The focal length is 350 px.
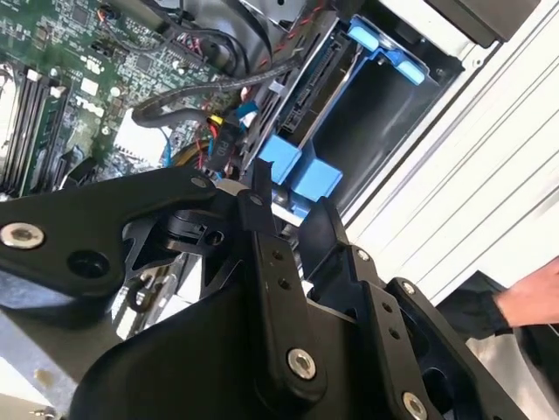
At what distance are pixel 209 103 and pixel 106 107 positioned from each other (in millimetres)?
98

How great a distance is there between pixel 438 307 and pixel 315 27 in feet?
1.938

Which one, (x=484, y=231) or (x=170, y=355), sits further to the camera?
(x=484, y=231)

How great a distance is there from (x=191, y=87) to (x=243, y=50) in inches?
5.30

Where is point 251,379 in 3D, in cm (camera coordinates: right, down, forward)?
(-0.5, 3.3, 6.6)

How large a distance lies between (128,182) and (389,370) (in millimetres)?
79

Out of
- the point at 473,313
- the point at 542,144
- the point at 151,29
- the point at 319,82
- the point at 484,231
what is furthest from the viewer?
the point at 473,313

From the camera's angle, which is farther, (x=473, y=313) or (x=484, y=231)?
(x=473, y=313)

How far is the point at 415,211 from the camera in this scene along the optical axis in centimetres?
40.7

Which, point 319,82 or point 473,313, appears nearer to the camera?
point 319,82

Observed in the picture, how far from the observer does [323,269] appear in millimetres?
130

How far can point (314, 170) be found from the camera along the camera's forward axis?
0.707 feet

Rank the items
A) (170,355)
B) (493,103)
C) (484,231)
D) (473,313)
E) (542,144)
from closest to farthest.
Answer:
1. (170,355)
2. (493,103)
3. (542,144)
4. (484,231)
5. (473,313)

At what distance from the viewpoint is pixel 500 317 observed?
2.049 feet

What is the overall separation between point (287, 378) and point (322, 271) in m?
0.071

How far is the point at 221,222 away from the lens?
0.113 m

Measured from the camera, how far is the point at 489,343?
0.666 meters

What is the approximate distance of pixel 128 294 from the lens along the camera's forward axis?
413 mm

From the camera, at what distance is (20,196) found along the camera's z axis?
0.343 m

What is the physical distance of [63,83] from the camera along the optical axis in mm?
316

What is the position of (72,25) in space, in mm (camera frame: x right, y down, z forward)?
(-177, -157, 294)

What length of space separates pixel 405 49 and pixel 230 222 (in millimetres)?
139

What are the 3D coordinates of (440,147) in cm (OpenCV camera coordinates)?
(17.3, -6.5, 36.8)
